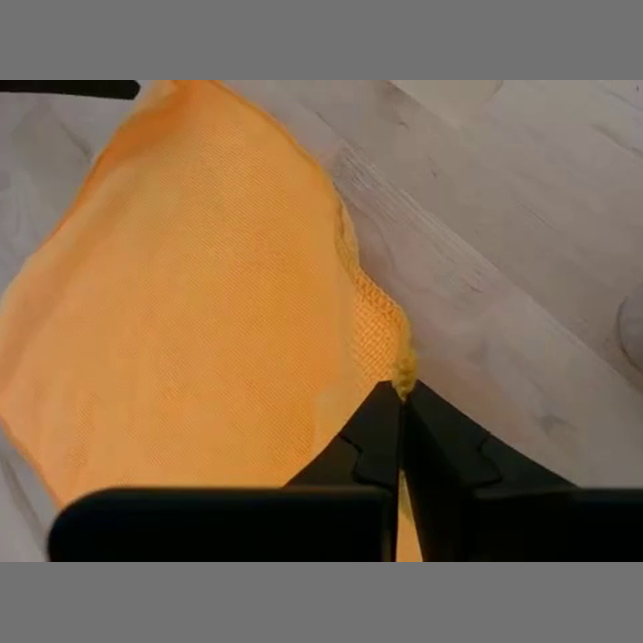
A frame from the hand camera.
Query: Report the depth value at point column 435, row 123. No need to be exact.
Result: Depth: 27 centimeters.
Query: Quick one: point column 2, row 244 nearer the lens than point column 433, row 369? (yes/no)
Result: no
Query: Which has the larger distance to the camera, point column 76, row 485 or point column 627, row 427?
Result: Point column 76, row 485 is deeper.
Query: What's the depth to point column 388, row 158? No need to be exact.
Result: It's about 27 centimeters away.
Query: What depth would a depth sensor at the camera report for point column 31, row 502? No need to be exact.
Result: Approximately 31 centimeters.
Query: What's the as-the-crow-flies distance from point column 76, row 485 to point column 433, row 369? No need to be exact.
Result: I get 25 centimeters.
